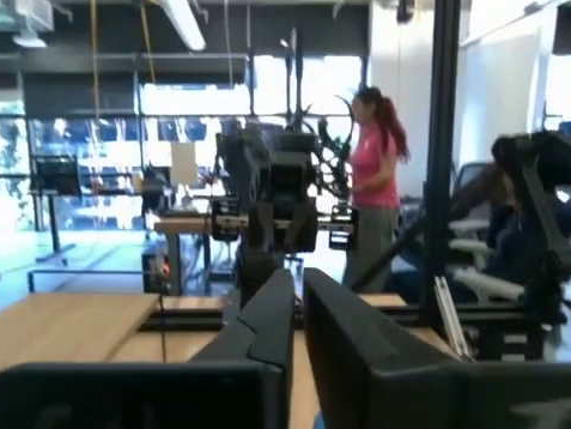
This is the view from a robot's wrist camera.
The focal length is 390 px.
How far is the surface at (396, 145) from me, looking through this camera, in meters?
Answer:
2.329 meters.
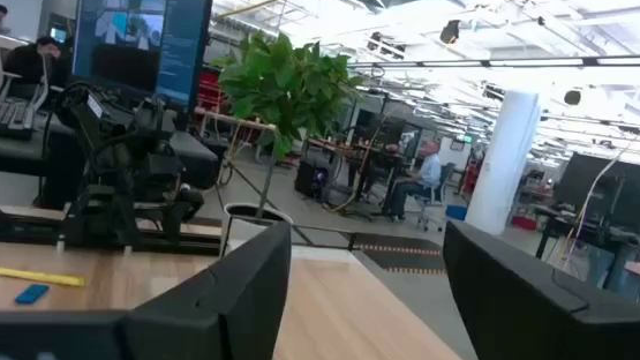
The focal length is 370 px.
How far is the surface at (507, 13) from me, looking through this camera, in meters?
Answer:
4.000 meters.
